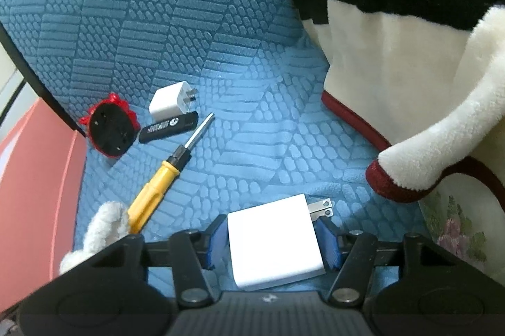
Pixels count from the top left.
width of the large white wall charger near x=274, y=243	4.6 cm
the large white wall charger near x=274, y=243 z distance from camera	12.9 cm
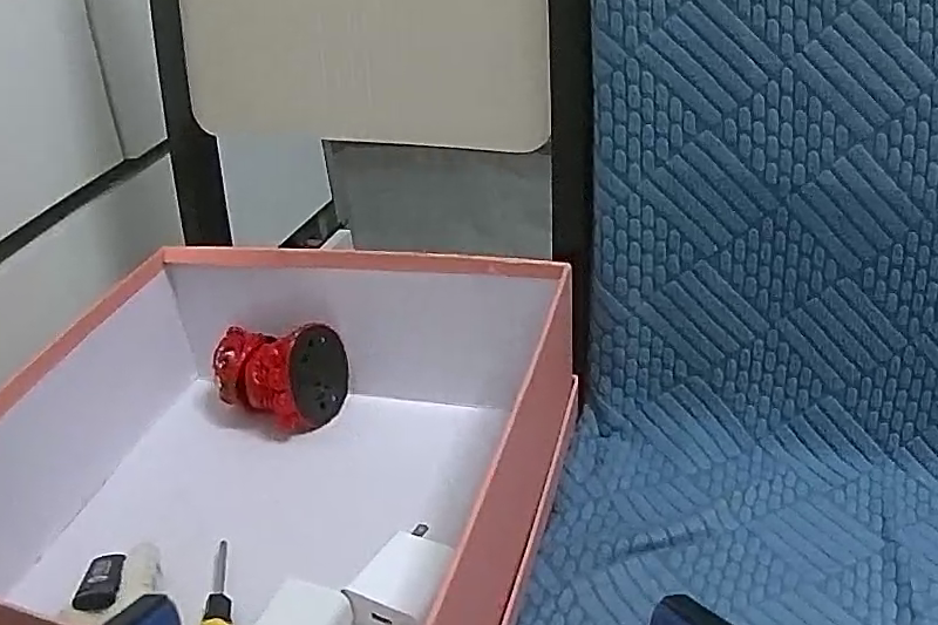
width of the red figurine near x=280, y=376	6.9 cm
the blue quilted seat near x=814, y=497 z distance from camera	50.3 cm
